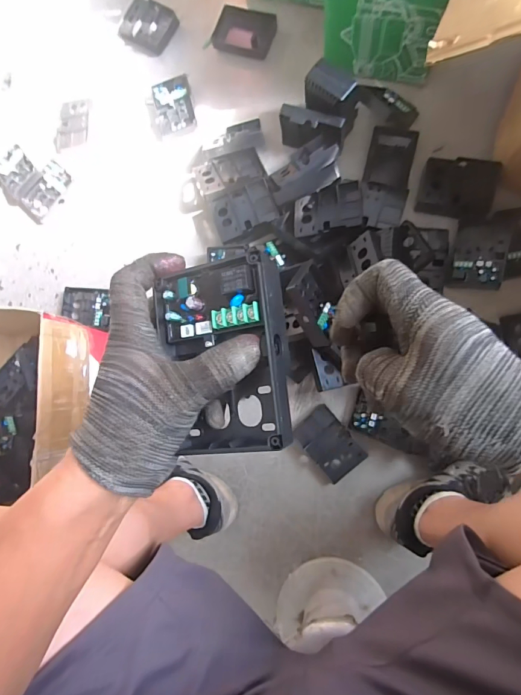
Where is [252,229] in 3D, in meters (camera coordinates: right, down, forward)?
(-0.016, -0.228, 0.732)

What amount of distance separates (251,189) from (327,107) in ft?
0.628

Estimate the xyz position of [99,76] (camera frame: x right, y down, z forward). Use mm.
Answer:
(-355, -596, 833)

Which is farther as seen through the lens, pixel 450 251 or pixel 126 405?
pixel 450 251

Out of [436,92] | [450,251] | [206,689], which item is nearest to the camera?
[206,689]

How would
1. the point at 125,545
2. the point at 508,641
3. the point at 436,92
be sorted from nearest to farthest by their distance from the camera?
the point at 508,641 → the point at 125,545 → the point at 436,92

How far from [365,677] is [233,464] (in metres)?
0.427

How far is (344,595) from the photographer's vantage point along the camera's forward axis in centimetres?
67.0

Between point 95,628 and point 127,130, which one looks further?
point 127,130

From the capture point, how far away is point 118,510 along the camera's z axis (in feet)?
0.777

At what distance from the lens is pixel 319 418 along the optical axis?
2.309ft

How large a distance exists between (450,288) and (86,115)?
84.1cm

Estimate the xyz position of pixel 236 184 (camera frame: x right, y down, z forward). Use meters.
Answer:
(-0.046, -0.311, 0.724)

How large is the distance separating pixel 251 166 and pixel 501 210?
46.8cm

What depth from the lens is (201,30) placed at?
0.815 m

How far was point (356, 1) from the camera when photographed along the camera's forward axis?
62.3cm

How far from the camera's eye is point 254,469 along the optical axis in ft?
2.407

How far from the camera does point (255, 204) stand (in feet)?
2.404

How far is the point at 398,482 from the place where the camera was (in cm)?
68.6

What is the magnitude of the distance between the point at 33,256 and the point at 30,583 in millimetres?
815

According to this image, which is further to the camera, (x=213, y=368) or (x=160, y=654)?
(x=160, y=654)

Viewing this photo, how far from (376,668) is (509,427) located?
11.99 inches

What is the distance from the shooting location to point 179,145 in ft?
2.617
